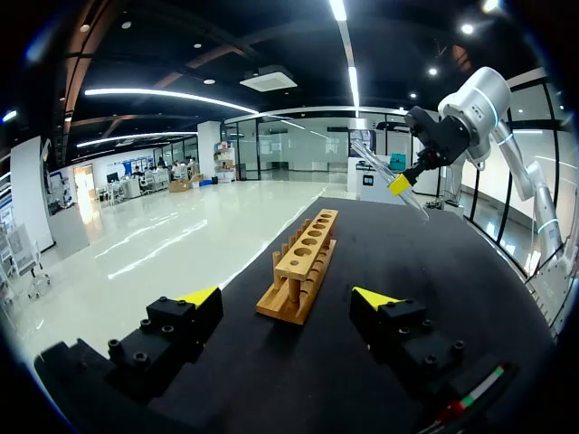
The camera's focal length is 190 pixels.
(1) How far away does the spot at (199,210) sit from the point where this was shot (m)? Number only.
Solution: 3.80
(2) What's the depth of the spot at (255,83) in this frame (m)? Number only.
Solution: 3.08
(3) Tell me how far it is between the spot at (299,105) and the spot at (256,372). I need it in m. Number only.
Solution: 5.75
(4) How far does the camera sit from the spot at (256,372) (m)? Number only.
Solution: 0.15
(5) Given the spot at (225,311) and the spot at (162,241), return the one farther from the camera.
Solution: spot at (162,241)
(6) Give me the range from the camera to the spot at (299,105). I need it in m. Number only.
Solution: 4.74
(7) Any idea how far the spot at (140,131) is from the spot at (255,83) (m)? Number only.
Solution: 4.42
